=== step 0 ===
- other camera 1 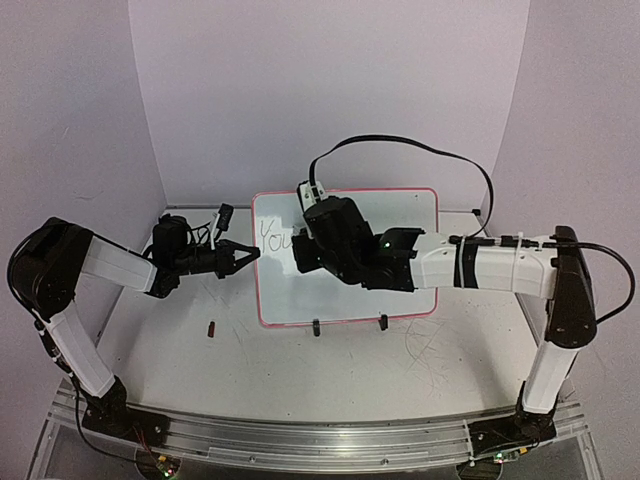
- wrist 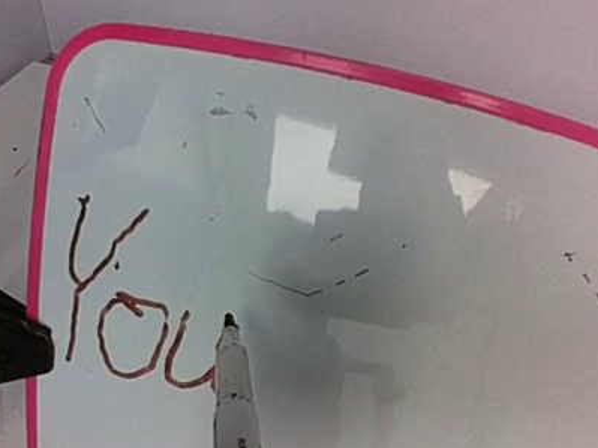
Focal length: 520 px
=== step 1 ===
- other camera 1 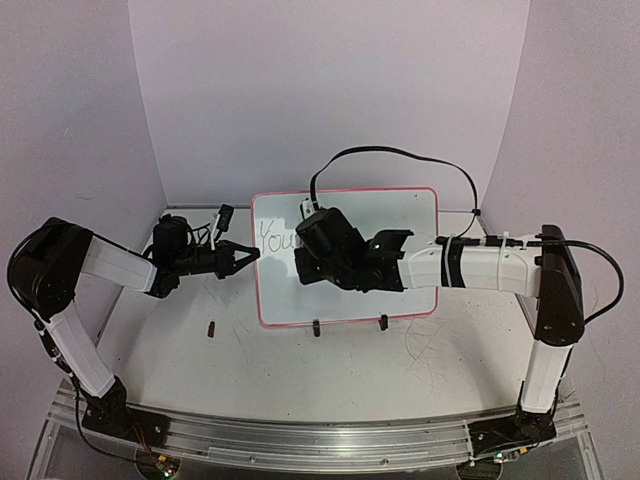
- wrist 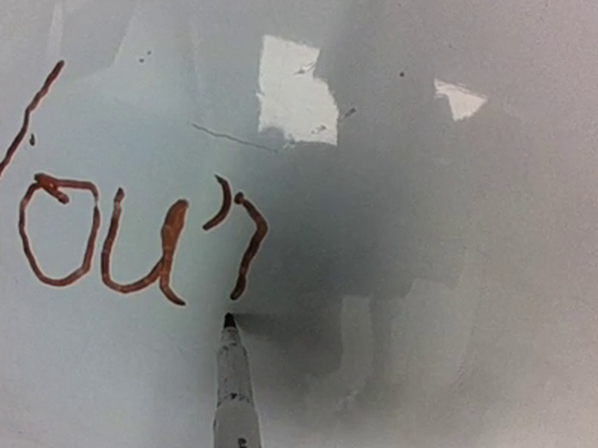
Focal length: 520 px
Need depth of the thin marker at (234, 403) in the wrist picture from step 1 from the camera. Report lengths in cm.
10.6 centimeters.
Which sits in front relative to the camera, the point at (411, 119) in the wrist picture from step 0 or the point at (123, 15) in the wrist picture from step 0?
The point at (411, 119) in the wrist picture from step 0.
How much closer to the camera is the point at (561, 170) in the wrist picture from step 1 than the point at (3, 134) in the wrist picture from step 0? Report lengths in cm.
42.2 centimeters.
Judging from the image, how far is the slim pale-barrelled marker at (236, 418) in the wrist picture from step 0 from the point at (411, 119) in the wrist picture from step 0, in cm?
10.2 centimeters.
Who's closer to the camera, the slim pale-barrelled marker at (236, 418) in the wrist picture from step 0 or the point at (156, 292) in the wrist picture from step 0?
The slim pale-barrelled marker at (236, 418) in the wrist picture from step 0.
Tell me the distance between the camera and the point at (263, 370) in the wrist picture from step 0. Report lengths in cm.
18.0 centimeters.
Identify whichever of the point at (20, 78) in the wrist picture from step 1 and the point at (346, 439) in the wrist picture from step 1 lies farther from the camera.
The point at (346, 439) in the wrist picture from step 1.
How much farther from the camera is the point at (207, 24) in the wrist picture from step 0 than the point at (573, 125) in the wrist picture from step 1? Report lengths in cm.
46.5 centimeters.
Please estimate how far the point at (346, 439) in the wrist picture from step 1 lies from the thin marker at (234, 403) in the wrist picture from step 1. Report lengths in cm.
6.1 centimeters.
